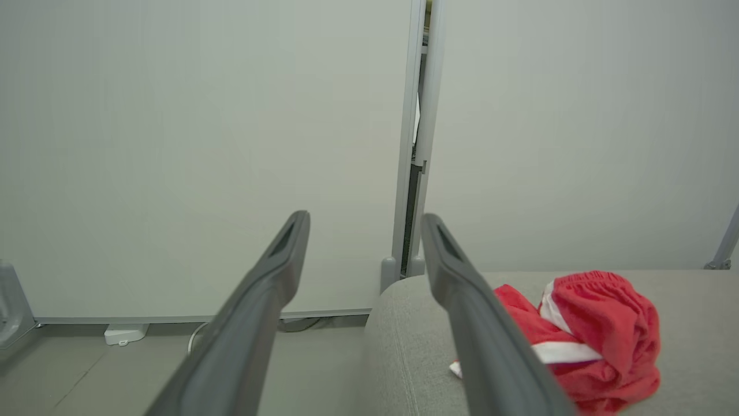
**Question:** whats closer to the camera pixel (x=496, y=356) or pixel (x=327, y=131)
**Answer:** pixel (x=496, y=356)

**Question:** How far back from the lens is pixel (x=130, y=370)? No need to be exact.
**Answer:** approx. 26 in

**Question:** What depth does the camera see pixel (x=77, y=25) at? No need to be exact.
**Answer:** approx. 20 in

**Question:** What's the distance from my viewpoint to pixel (x=458, y=88)? No need to be exact.
**Answer:** approx. 25 in

**Question:** Let me know the depth of pixel (x=306, y=58). No need to be exact.
**Answer:** approx. 23 in

